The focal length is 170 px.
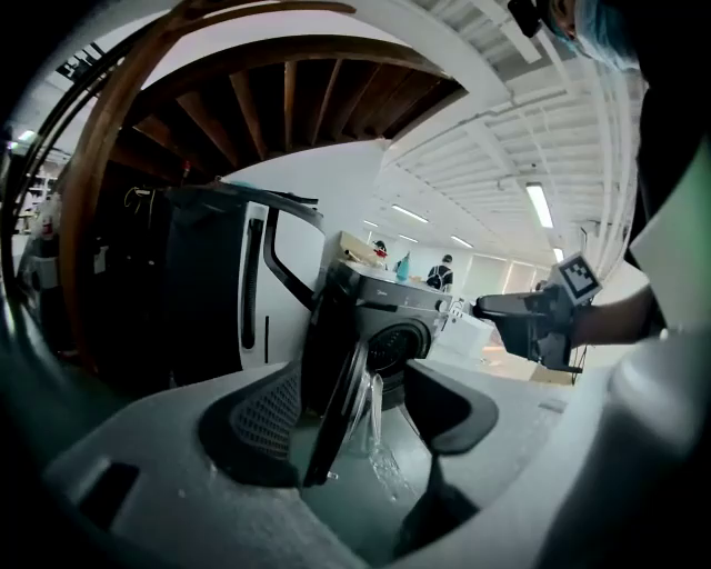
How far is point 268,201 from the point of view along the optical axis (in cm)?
53.6

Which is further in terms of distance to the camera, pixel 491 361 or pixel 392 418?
pixel 491 361

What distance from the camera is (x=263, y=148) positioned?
1.242 meters

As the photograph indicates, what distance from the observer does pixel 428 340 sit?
2.888 feet

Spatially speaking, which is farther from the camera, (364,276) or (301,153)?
(301,153)

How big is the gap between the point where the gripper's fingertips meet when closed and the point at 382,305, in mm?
600

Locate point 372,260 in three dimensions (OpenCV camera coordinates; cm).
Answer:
(16.4, -19.6, 160.8)

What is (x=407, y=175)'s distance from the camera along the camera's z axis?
2.822 metres

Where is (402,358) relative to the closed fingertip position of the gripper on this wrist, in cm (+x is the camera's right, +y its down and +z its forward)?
(27.4, 41.4, 82.7)

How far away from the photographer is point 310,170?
1.620 meters

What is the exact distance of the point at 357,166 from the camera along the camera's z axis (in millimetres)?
1822

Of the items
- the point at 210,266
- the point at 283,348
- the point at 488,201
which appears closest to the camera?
the point at 210,266

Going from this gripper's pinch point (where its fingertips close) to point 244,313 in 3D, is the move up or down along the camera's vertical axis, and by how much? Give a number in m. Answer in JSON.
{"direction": "down", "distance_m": 0.076}

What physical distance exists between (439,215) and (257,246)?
4.941 metres

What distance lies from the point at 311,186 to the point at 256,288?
1546 mm

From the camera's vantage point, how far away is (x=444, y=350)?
9.051 feet

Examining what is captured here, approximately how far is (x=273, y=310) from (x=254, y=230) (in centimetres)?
32.1

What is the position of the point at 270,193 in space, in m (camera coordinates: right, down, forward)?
(-0.324, -0.331, 0.558)

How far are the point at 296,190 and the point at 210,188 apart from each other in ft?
4.542

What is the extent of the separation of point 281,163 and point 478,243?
252.25 inches

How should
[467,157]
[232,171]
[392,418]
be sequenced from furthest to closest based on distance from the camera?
[467,157] > [232,171] > [392,418]

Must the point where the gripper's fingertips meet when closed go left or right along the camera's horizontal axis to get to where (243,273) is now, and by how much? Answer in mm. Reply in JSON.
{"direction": "left", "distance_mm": 413}

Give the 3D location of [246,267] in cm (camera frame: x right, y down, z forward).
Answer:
(-39.5, -4.9, 54.3)

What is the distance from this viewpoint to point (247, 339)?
1.987 feet

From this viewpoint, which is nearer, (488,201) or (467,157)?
(467,157)

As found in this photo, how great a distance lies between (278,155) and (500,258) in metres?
7.181

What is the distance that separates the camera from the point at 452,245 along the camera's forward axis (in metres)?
6.257
